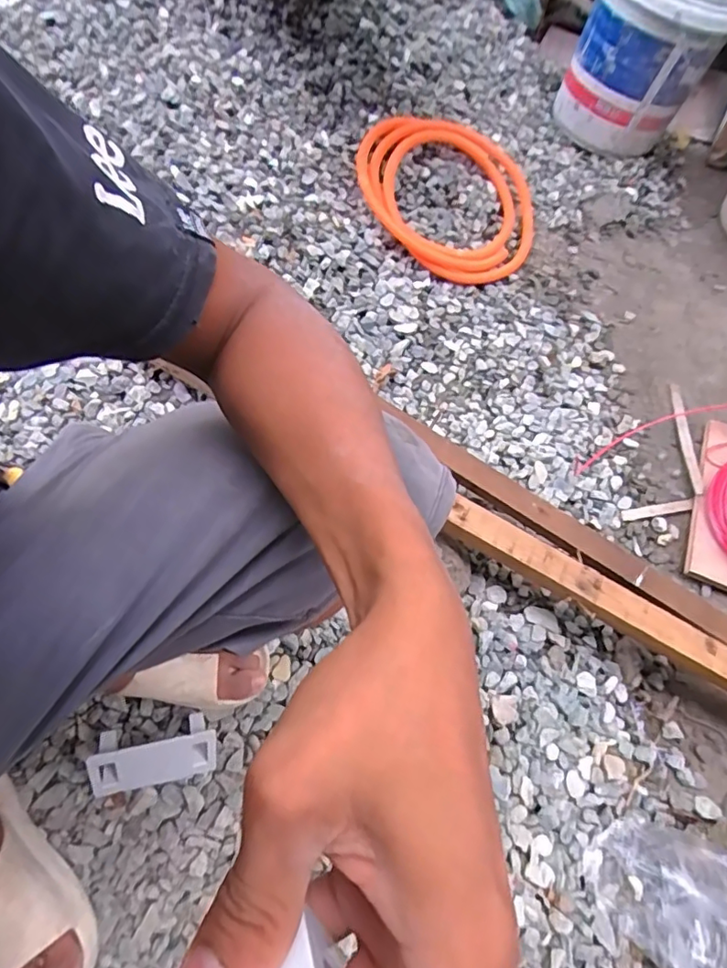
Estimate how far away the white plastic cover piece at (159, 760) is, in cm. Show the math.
Endpoints: (85, 767), (216, 740)
Actual size: about 14.0 cm
Apparent size = sqrt((216 - 85)^2 + (767 - 740)^2) = 134 px
Focal length: about 550 px
Distance = focal length * actual size / apparent size = 550 * 14.0 / 134 = 57.5 cm
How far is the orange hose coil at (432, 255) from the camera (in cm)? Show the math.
Endpoints: (362, 195), (530, 195)
Actual size: about 35.2 cm
Apparent size = 530 - 362 = 168 px
Distance = focal length * actual size / apparent size = 550 * 35.2 / 168 = 115.2 cm
